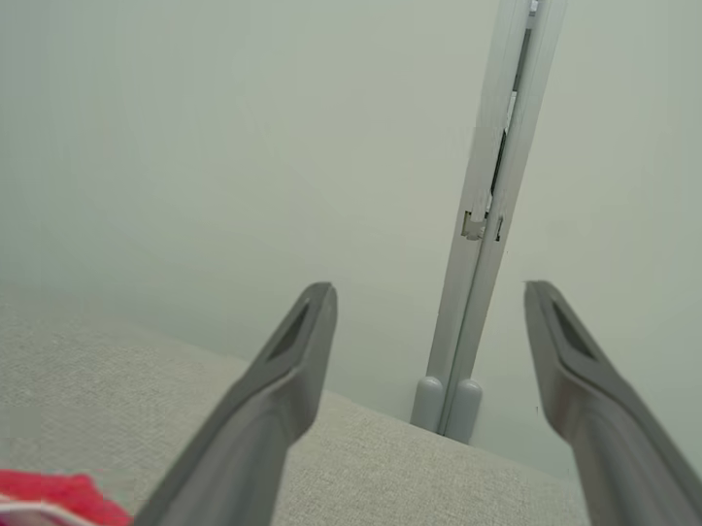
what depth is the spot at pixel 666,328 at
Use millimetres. I'd say 535 millimetres.
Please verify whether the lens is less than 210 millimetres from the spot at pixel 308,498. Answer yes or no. no
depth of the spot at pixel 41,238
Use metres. The spot at pixel 41,238 sits about 0.927 metres away.
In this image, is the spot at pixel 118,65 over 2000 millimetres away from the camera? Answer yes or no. no
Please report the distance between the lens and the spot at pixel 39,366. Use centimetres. Approximately 41.5 centimetres.
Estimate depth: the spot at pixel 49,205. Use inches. The spot at pixel 49,205 sits about 35.4 inches away.
